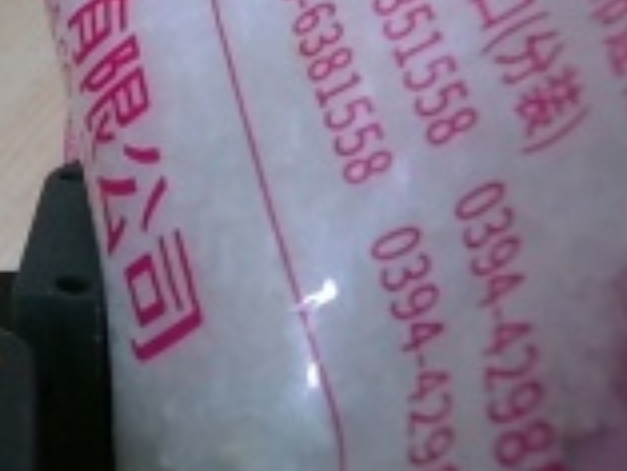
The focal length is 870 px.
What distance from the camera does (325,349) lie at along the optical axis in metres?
0.05

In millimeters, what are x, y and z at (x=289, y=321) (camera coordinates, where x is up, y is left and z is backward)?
(-5, 2, -54)

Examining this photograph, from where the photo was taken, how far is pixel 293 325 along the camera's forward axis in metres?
0.05

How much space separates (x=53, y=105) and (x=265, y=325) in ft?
0.33

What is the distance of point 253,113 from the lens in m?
0.06

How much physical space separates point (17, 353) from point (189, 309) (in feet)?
0.04

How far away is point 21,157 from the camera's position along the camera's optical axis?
0.14 metres

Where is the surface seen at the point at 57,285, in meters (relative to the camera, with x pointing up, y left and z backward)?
(-0.004, 0.019, -0.063)

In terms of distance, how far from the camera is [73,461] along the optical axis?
65mm

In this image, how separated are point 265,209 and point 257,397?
0.01 meters

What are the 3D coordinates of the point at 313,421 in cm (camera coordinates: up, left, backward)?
(-1.1, 0.0, -5.2)

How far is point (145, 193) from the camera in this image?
0.194 feet

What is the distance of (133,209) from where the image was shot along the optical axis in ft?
0.20

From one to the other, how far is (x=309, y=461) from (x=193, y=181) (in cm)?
1.9

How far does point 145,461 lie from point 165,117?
2.4 centimetres

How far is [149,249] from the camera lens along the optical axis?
0.06m

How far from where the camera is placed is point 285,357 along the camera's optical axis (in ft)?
0.17
